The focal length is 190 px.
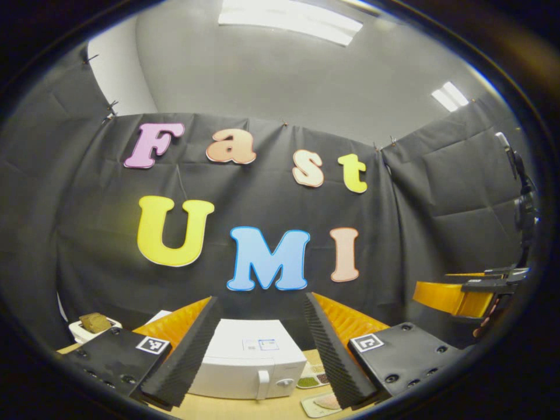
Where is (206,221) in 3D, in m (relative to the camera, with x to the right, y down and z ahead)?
(-0.312, 0.055, 0.746)

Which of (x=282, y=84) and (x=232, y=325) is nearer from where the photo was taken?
(x=232, y=325)

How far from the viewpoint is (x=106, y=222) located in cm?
55.9

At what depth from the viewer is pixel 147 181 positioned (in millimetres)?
706

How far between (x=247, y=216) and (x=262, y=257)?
0.709 ft

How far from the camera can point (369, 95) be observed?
66.19 inches

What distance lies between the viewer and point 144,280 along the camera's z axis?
558mm

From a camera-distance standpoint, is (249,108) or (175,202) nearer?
(175,202)

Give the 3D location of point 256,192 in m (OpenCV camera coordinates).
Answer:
(-0.107, -0.095, 0.864)

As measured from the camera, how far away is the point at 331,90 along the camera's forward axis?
1725 millimetres

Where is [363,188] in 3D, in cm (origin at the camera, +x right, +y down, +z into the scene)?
(51.9, -14.9, 106.4)

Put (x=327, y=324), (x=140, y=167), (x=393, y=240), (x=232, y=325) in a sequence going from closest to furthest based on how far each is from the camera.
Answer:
(x=327, y=324), (x=232, y=325), (x=140, y=167), (x=393, y=240)

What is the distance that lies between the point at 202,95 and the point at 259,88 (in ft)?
2.525

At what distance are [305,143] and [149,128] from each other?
962 mm

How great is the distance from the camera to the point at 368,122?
211.0 cm

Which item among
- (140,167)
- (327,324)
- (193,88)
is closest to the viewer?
(327,324)

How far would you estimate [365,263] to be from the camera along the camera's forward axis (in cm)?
88.5

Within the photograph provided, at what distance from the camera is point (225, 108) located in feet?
6.862

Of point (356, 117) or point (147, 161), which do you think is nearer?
point (147, 161)

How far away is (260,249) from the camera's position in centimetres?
76.8

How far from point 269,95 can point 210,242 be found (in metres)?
2.142

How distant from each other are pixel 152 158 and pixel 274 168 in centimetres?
64.6

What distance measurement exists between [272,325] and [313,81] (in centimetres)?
244.2
